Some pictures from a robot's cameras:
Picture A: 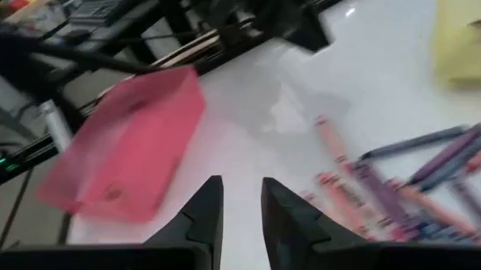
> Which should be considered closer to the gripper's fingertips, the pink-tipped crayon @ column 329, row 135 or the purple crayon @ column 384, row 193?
The purple crayon
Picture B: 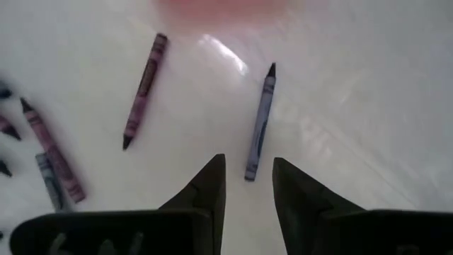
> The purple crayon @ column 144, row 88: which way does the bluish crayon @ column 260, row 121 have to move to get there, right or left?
Left
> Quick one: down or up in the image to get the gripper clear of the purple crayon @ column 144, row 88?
Down
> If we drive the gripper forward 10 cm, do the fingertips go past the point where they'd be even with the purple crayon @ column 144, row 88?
Yes
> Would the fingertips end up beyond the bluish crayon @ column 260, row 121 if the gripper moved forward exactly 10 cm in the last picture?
Yes
